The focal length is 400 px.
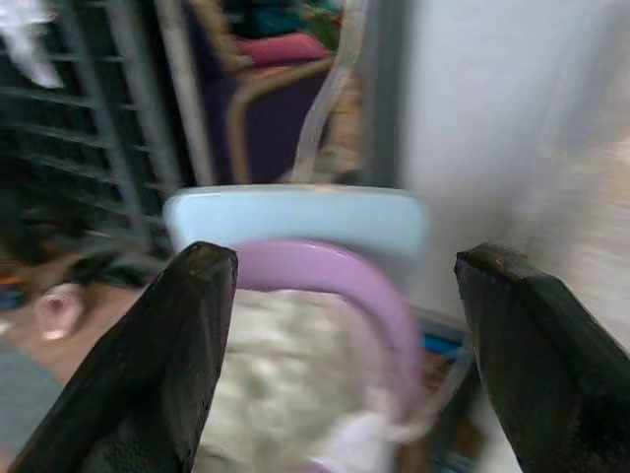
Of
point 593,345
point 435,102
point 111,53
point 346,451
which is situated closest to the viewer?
point 593,345

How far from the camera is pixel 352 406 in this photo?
1.197ft

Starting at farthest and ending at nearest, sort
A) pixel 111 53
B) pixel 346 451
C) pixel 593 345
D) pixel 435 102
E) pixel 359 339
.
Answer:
1. pixel 111 53
2. pixel 435 102
3. pixel 359 339
4. pixel 346 451
5. pixel 593 345

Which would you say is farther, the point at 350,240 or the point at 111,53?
the point at 111,53

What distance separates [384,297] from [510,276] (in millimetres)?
364

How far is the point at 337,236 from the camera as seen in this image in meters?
0.54

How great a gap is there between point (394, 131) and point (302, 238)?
0.38 meters

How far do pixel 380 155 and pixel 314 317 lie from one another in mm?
470

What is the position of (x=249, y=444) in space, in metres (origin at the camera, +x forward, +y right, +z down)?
(0.340, -0.057, 0.181)

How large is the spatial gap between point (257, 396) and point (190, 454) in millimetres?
324

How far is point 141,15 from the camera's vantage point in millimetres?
1006

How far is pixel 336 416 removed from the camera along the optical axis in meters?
0.35

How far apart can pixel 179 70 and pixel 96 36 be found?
0.707 feet

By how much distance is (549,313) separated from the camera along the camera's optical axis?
0.07 meters

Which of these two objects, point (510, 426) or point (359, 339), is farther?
point (359, 339)

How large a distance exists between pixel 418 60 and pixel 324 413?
654 mm

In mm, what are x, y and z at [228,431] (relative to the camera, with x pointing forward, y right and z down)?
(351, -77, 175)

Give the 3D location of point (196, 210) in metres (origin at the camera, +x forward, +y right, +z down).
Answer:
(0.566, -0.170, -0.031)

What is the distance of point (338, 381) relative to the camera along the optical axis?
38.9 cm

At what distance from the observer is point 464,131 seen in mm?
787

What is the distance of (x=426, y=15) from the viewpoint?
700mm

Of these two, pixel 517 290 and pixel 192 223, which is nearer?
pixel 517 290

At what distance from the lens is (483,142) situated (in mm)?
781
